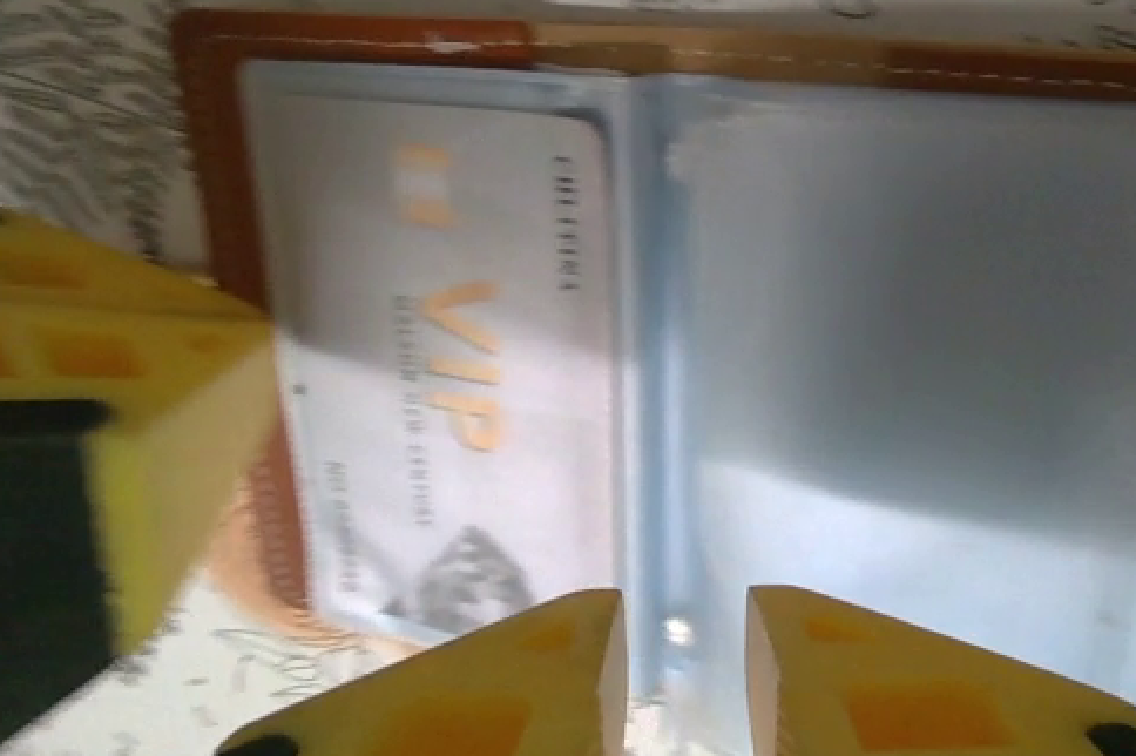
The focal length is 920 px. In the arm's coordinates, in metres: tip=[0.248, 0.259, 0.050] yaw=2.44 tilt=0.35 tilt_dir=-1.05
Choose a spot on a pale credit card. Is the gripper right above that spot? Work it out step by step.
Pale credit card: pixel (437, 233)
Going straight down, the gripper lands at: (766, 464)
Error right in the picture ≈ -0.046 m
Error up in the picture ≈ 0.029 m
Picture right, in the arm's axes = (cos(yaw), sin(yaw)) = (cos(2.44), sin(2.44)) = (-0.764, 0.645)
Picture up, in the arm's axes = (-sin(yaw), cos(yaw)) = (-0.645, -0.764)
Move = error right × picture right + error up × picture up = -0.046 × (-0.764, 0.645) + 0.029 × (-0.645, -0.764) = (0.016, -0.052) m
New position = tip + move = (0.248, 0.259) + (0.016, -0.052) = (0.264, 0.207) m
Distance to move = √(0.016² + (-0.052)²) = 0.054 m
Lined up (within 0.02 m)? 0.054 ≥ 0.02, so no
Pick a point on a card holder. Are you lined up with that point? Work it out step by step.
Card holder: pixel (954, 351)
Going straight down, the gripper lands at: (766, 464)
Error right in the picture ≈ 0.023 m
Error up in the picture ≈ 0.019 m
Picture right, in the arm's axes = (cos(yaw), sin(yaw)) = (cos(2.44), sin(2.44)) = (-0.764, 0.645)
Picture up, in the arm's axes = (-sin(yaw), cos(yaw)) = (-0.645, -0.764)
Move = error right × picture right + error up × picture up = 0.023 × (-0.764, 0.645) + 0.019 × (-0.645, -0.764) = (-0.030, 0.000) m
New position = tip + move = (0.248, 0.259) + (-0.030, 0.000) = (0.218, 0.259) m
Distance to move = √((-0.030)² + 0.000²) = 0.030 m
Lined up (within 0.02 m)? 0.030 ≥ 0.02, so no
